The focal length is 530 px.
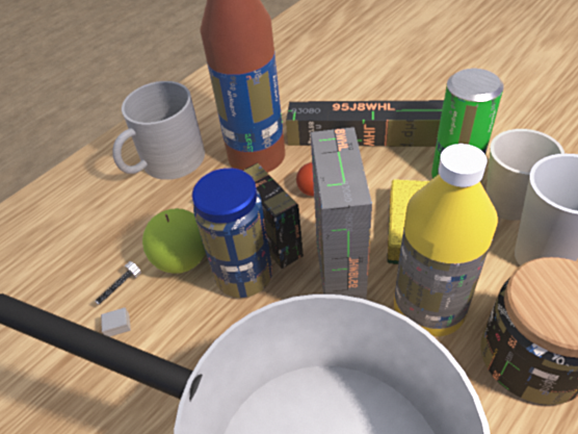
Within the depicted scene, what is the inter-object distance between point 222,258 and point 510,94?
476 mm

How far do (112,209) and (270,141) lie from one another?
8.46 inches

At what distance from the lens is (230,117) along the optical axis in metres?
0.601

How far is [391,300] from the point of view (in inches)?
21.05

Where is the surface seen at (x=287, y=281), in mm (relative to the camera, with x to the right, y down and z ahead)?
(-2, 68, 557)

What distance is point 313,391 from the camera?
474mm

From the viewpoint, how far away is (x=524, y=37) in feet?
2.669

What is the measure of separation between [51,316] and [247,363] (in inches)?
6.34

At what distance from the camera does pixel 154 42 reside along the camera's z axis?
2.451m

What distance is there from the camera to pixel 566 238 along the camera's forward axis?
48.3cm

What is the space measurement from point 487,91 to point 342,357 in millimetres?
290

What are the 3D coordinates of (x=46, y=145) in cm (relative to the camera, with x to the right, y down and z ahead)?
(-95.8, -28.2, 200.7)

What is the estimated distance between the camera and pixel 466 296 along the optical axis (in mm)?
462

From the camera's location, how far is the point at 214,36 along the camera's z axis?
52.7 cm

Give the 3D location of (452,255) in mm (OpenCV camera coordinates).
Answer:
(123, 29, 411)

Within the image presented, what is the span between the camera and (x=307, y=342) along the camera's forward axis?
1.498ft

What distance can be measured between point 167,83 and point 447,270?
41.9cm
